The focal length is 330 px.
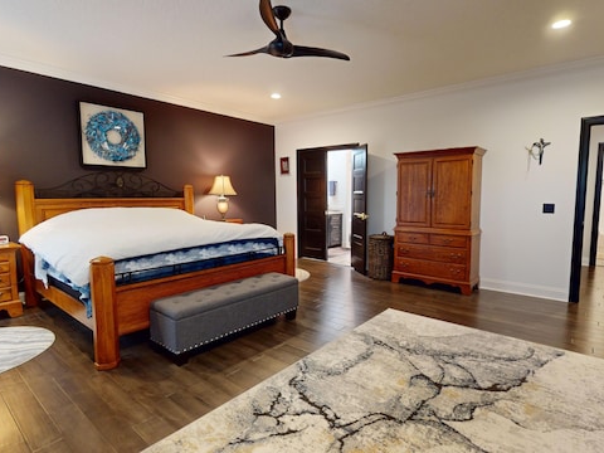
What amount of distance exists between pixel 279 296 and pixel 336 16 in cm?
244

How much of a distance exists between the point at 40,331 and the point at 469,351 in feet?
12.3

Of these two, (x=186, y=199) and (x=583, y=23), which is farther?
(x=186, y=199)

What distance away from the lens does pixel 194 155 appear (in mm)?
5458

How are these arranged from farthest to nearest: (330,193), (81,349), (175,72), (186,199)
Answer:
(330,193) → (186,199) → (175,72) → (81,349)

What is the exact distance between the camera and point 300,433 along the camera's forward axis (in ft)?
5.78

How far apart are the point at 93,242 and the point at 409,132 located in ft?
13.7

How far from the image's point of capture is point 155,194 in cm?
501

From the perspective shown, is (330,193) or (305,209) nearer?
(305,209)

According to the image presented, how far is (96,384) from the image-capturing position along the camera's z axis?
2323 mm

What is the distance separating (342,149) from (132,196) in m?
3.27

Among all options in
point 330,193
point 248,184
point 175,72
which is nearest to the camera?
point 175,72

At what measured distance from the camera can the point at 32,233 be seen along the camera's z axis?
3588 millimetres

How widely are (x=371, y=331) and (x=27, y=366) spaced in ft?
8.79

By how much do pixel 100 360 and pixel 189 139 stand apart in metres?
3.72

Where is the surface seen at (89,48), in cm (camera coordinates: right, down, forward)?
(-208, -176, 345)

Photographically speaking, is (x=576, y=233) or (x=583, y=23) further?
(x=576, y=233)

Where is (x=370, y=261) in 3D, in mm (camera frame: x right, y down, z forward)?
(1045, 519, 4961)

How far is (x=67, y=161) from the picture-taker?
4238 millimetres

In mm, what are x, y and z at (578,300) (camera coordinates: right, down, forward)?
(3252, 864, 3719)

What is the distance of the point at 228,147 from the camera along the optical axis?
593 centimetres

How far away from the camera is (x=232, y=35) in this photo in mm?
3104

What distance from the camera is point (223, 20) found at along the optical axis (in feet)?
9.29
